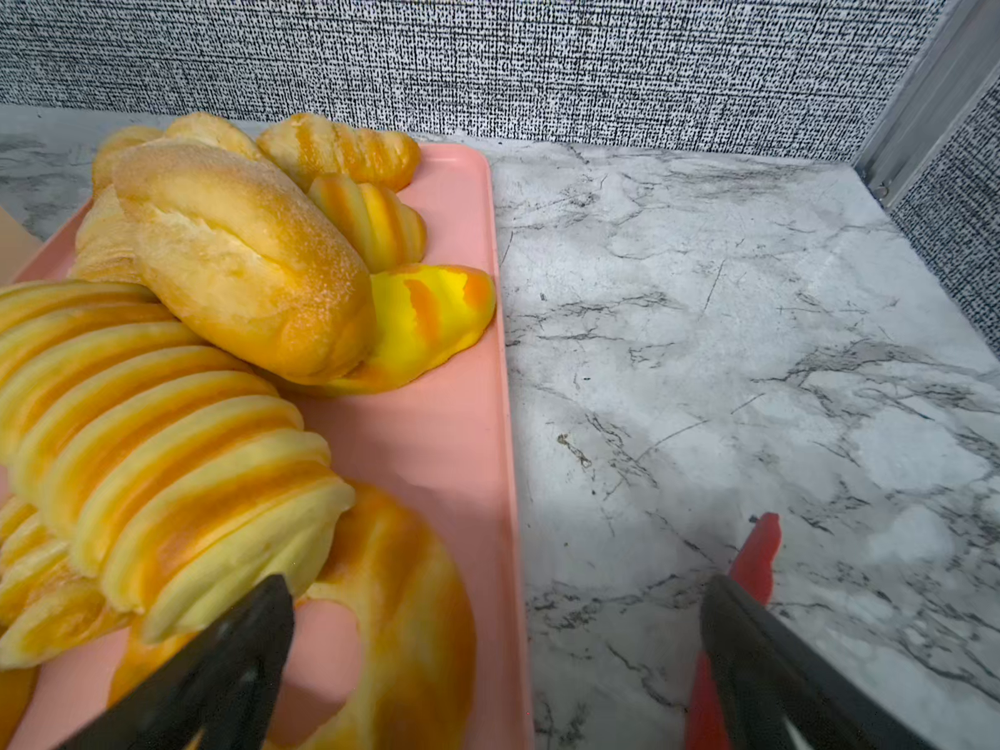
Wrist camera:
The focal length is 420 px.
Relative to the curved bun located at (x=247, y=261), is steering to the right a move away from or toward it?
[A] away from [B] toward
A
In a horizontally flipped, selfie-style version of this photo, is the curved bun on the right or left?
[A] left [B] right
B
